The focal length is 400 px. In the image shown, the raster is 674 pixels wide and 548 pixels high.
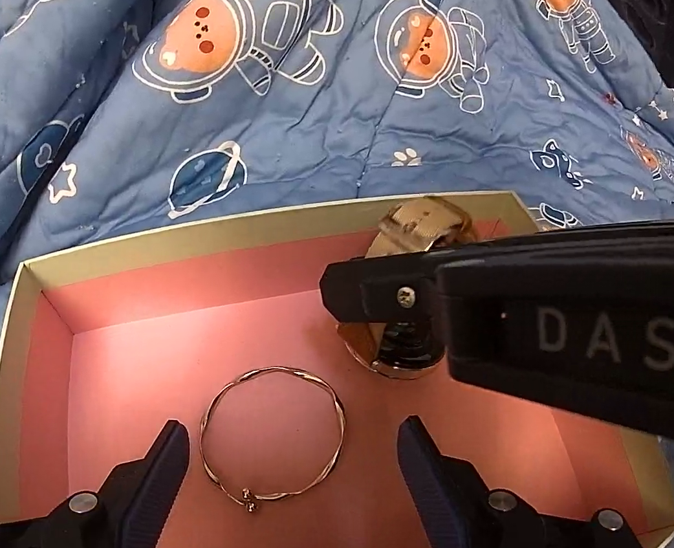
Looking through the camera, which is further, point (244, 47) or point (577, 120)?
point (577, 120)

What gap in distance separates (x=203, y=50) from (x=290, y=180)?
0.087 m

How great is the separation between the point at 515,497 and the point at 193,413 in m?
0.111

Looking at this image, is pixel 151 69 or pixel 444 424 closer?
pixel 444 424

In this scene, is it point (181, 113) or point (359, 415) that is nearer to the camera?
point (359, 415)

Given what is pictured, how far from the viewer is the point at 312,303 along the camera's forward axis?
0.550 ft

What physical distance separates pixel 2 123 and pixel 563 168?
0.358m

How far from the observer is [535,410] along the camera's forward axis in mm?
146

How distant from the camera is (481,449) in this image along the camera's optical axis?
0.437ft

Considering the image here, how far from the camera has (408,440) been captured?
102 mm

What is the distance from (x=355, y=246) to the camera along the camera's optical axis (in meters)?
0.157

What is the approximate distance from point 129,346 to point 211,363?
0.037 metres

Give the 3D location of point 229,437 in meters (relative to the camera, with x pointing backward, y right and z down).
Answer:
(-0.127, -0.037, 0.057)

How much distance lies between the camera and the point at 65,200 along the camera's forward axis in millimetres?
163

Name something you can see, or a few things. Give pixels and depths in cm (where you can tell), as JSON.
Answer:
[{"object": "blue astronaut-bear quilt", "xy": [295, 77], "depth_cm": 20.8}, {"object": "watch", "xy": [400, 348], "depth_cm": 14.1}, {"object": "thin twisted silver bracelet", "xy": [272, 442]}, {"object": "pink-lined box", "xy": [4, 402], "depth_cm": 8.0}]

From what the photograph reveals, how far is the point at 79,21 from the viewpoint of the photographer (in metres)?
0.135

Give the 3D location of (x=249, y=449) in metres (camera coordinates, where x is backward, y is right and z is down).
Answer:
(-0.125, -0.030, 0.061)

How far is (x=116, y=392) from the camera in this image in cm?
13.1
